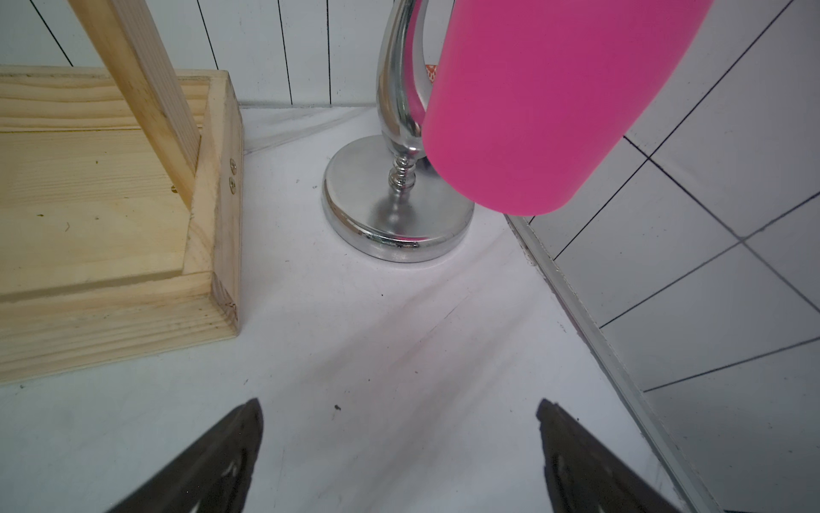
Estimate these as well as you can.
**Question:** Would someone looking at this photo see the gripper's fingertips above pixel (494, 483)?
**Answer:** Yes

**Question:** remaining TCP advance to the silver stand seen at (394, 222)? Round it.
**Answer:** About 17 cm

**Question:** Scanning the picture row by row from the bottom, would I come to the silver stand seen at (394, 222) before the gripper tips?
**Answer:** No

